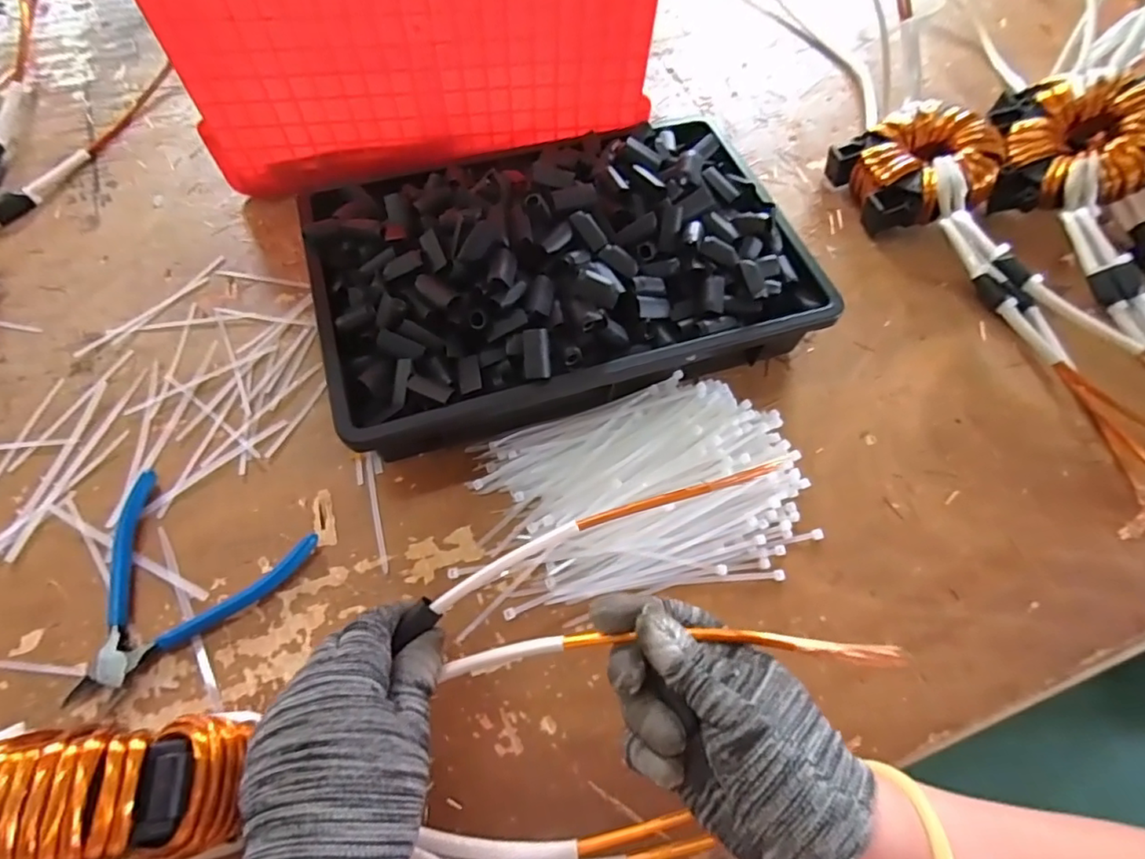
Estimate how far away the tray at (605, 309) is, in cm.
44.8
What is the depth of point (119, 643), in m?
0.36
